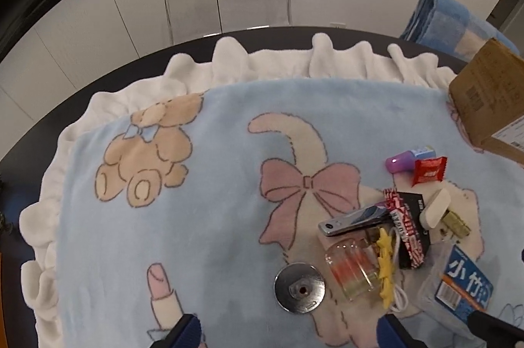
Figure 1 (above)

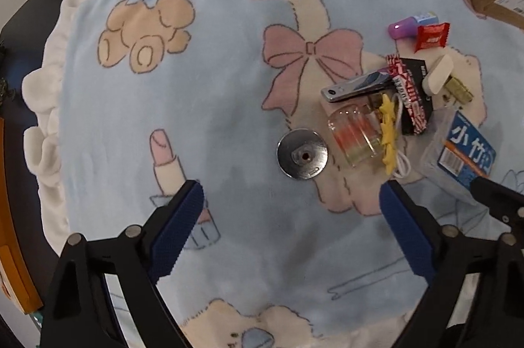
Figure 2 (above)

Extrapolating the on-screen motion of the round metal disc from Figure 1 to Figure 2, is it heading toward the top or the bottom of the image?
The top.
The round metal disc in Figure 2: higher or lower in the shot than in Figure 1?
Higher.
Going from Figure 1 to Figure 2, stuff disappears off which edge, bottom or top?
Top.
